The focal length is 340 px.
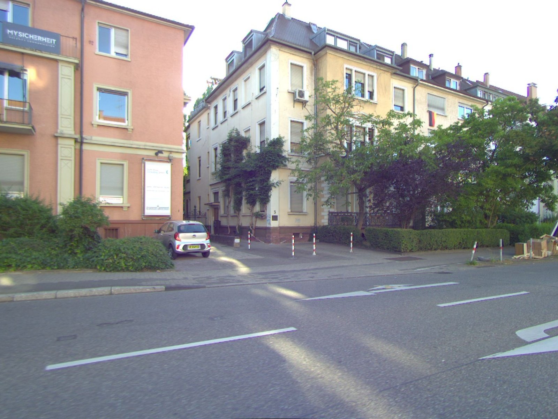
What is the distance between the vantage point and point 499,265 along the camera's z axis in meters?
12.3

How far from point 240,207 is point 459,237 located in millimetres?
14060

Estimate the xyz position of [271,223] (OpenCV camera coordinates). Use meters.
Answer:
(-0.44, 0.81, 20.86)

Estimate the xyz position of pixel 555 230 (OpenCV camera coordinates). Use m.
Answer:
(13.90, 1.02, 17.39)

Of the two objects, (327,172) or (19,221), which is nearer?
(19,221)

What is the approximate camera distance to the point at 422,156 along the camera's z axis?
16.2 m

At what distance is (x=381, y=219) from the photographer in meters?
24.0

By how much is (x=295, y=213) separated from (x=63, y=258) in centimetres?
1404

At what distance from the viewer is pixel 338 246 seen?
17795 millimetres

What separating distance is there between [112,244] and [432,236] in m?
14.2

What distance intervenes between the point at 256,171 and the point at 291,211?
10.6 ft

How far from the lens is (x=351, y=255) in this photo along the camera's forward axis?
14.5 metres

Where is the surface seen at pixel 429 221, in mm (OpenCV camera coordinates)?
(10620, 814, 24275)

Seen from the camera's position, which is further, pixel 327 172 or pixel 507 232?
pixel 507 232

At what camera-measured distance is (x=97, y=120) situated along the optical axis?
16169 mm

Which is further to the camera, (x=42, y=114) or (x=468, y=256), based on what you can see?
(x=42, y=114)

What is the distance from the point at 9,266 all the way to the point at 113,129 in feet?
29.0

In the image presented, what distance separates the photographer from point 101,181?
645 inches

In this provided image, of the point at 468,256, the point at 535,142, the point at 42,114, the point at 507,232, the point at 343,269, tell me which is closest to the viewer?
the point at 343,269

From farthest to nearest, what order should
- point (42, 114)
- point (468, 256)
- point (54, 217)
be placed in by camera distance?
1. point (42, 114)
2. point (468, 256)
3. point (54, 217)

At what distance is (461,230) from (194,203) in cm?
2461

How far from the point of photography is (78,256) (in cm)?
1019

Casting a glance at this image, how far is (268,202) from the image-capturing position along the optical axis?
20.8 meters
